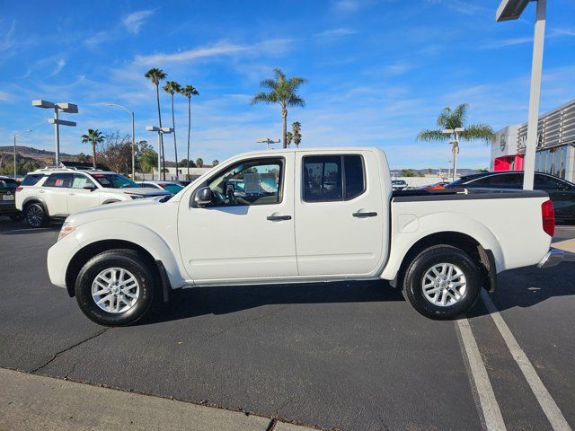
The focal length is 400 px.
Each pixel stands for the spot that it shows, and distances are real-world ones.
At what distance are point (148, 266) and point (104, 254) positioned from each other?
1.51 ft

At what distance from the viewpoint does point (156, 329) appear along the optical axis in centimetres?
428

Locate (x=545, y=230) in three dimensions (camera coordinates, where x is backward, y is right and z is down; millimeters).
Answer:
(-4445, 2838, 163)

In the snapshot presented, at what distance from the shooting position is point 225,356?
11.9 ft

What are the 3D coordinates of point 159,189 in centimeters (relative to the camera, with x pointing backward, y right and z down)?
(-1277, -404, -81)

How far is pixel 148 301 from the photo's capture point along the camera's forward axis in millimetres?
4285

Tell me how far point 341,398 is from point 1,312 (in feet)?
13.8

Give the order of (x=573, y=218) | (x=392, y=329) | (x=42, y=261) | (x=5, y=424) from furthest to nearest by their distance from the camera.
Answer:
(x=573, y=218) > (x=42, y=261) > (x=392, y=329) > (x=5, y=424)

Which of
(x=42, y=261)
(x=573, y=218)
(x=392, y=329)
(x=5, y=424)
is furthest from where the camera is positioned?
(x=573, y=218)

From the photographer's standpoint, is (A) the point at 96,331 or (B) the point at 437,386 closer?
(B) the point at 437,386

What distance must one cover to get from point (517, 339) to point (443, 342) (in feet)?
2.40

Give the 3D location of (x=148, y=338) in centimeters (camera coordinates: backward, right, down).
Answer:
(-403, -138, 123)

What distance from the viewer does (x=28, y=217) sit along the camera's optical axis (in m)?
12.0

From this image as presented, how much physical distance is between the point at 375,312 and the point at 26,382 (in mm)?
3446

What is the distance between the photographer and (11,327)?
4.35 meters

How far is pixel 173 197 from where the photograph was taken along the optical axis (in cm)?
438

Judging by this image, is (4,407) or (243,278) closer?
(4,407)

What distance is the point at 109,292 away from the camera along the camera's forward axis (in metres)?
4.28

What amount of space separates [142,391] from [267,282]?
176 centimetres

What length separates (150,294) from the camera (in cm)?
428

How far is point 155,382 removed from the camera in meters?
3.20

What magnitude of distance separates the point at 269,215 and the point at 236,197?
0.49m
